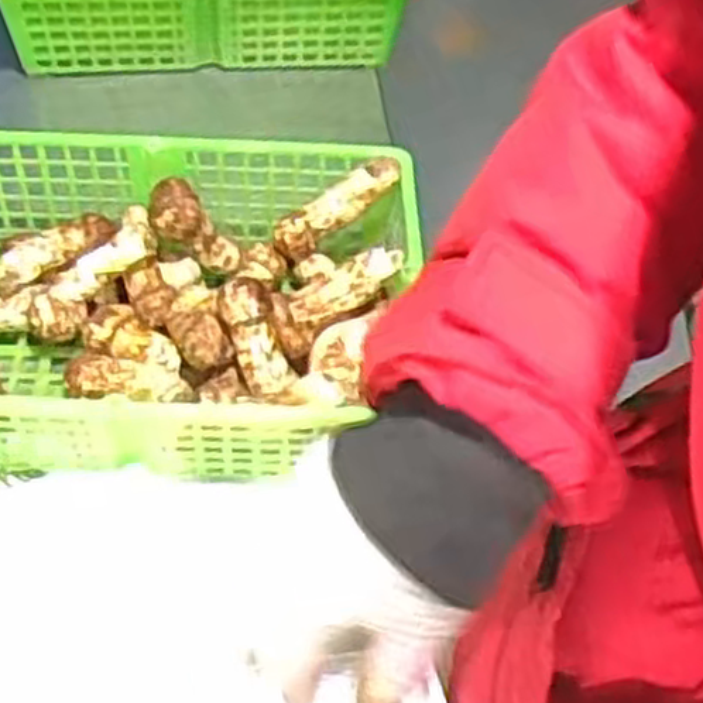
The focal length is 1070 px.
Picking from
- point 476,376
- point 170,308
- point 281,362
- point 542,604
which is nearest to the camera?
point 476,376

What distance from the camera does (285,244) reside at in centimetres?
71.6

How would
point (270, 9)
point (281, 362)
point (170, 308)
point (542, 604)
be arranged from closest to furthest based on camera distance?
point (542, 604) → point (281, 362) → point (170, 308) → point (270, 9)

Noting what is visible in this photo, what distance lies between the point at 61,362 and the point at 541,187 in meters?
0.420

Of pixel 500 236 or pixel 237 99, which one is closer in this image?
pixel 500 236

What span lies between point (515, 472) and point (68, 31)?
2.066 ft

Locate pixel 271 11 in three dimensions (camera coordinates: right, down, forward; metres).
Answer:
(-0.062, -0.263, 0.821)

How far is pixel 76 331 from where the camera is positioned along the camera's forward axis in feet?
2.227

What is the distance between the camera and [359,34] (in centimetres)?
85.0

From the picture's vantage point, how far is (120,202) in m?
0.731

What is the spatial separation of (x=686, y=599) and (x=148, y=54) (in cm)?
66.8

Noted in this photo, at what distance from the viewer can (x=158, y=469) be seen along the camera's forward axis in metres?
0.660

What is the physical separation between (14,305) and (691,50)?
1.562ft

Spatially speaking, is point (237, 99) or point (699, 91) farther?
point (237, 99)

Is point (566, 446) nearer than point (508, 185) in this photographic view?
Yes

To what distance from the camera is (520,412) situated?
1.140 ft

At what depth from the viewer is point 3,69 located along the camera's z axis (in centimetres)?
89.5

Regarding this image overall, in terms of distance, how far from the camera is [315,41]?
2.801 ft

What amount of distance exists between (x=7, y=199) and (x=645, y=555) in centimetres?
53.5

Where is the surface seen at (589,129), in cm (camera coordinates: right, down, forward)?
(8.2, -7.7, 37.2)

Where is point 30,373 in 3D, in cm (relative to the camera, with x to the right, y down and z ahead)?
(-21.4, 1.5, 70.1)

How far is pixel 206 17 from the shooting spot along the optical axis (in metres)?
0.830

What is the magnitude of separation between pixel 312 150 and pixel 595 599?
0.401 metres
